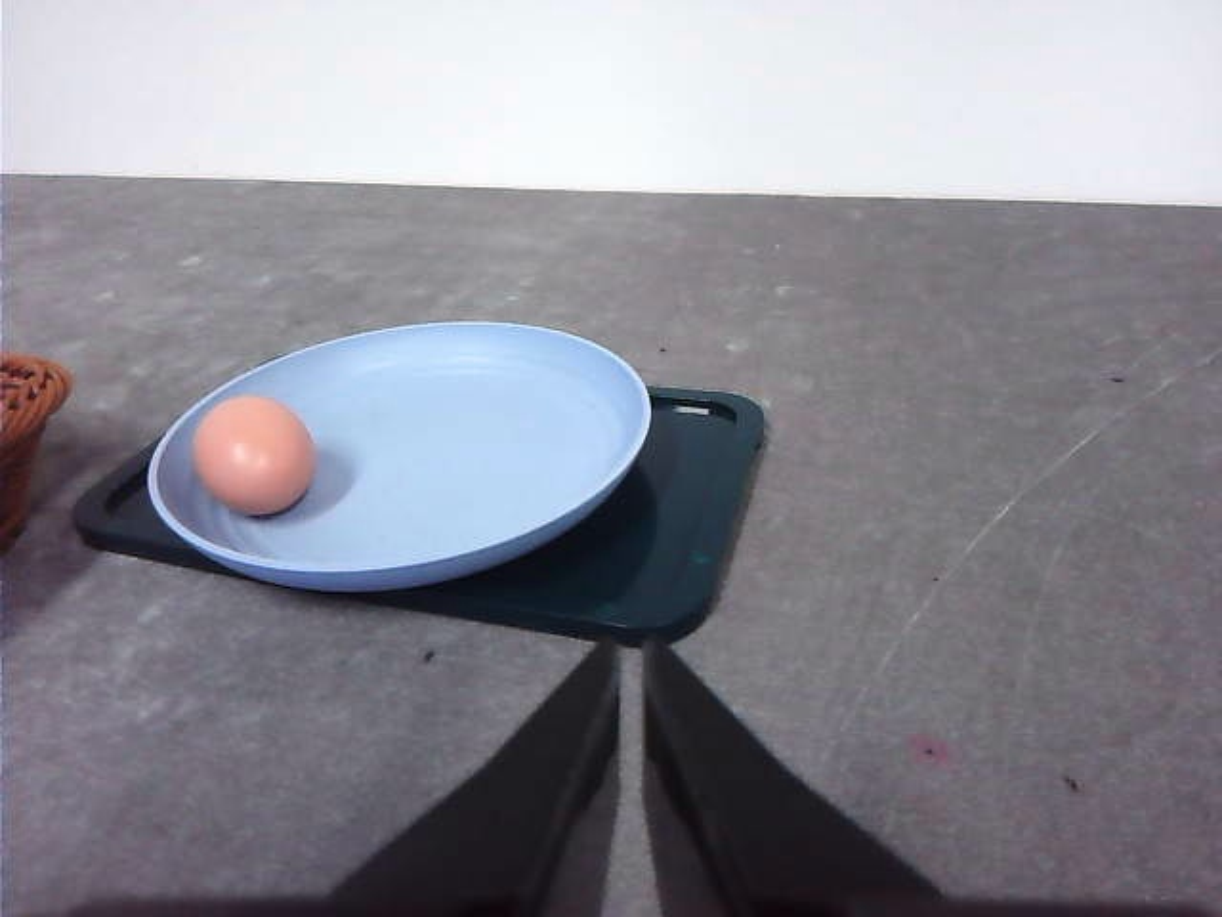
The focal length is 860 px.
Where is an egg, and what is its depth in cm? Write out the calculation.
Location: (252, 447)
Edges: (210, 410), (299, 499)
Apparent size = √((299 − 210)² + (499 − 410)²) = 126 px
Real size ≈ 4.9 cm
Distance = focal length × real size ÷ apparent size = 860 × 4.9 ÷ 126 = 33.4 cm
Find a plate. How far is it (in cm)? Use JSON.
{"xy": [472, 438], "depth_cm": 38.5}
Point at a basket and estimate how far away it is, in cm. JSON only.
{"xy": [35, 383], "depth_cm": 33.1}
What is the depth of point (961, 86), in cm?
62.2
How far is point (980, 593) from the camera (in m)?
0.301
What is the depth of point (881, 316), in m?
0.493
